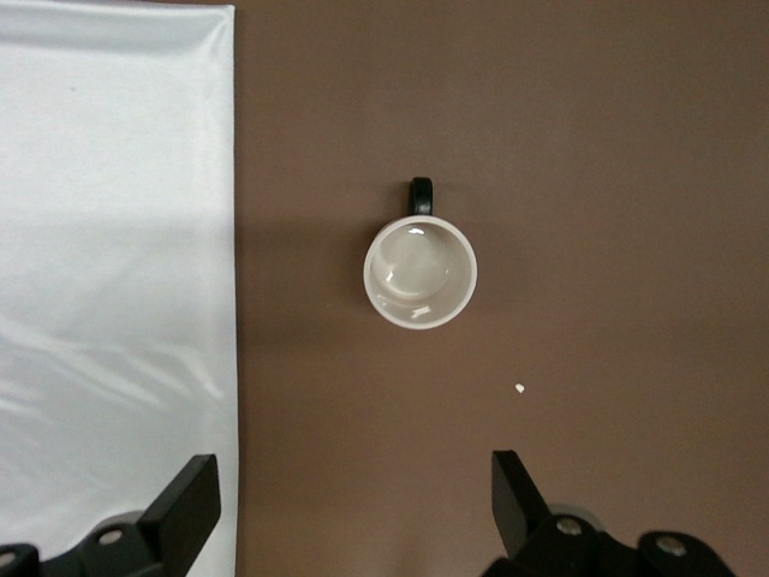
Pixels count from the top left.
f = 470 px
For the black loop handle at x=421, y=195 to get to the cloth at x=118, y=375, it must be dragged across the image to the left.
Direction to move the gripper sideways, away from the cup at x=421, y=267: left.
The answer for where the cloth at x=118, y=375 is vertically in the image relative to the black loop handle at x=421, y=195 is down.
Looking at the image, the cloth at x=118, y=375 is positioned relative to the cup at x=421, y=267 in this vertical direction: down.
